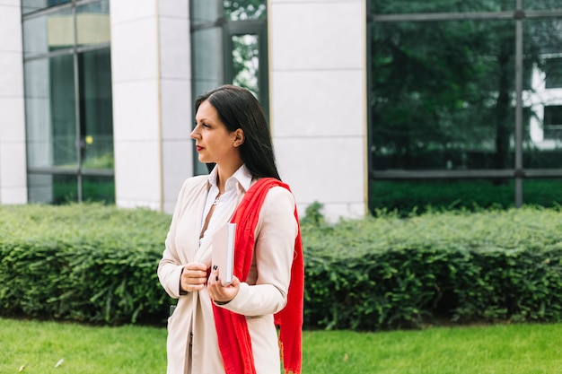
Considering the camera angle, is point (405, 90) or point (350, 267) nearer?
point (350, 267)

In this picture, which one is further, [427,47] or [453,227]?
[427,47]

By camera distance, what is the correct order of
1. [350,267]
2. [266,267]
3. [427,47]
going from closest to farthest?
1. [266,267]
2. [350,267]
3. [427,47]

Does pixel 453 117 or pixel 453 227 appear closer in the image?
pixel 453 227

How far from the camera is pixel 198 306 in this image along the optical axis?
9.82 feet

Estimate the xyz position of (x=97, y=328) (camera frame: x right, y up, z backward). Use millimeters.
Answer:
(-1752, -1354, -7273)

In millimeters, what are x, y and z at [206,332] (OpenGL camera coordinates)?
(-288, -565, -2961)

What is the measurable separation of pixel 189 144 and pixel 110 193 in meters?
2.17

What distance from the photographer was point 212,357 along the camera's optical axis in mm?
2945

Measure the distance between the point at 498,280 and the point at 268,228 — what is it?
4.60 metres

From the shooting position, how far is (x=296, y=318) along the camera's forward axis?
329cm

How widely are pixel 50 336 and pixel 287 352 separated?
427 cm

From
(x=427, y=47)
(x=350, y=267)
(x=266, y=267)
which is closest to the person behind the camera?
(x=266, y=267)

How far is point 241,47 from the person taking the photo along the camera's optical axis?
1099cm

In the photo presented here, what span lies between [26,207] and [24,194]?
4619 mm

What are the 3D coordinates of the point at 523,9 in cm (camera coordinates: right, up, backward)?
(329, 241, -1034)

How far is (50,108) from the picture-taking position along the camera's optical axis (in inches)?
593

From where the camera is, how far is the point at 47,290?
24.8 ft

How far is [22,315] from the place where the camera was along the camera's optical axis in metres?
8.03

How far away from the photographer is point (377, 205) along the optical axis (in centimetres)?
1055

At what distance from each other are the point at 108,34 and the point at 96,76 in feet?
2.75

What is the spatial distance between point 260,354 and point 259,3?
8459mm

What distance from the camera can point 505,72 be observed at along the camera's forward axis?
10.4m
